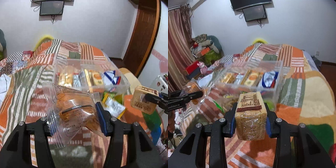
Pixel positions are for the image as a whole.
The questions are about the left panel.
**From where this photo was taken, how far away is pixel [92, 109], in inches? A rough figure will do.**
I'd estimate 4 inches.

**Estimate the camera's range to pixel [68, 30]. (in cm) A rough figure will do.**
Roughly 125 centimetres from the viewpoint.

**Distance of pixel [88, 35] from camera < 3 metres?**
Yes.

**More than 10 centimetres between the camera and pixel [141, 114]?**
Yes.

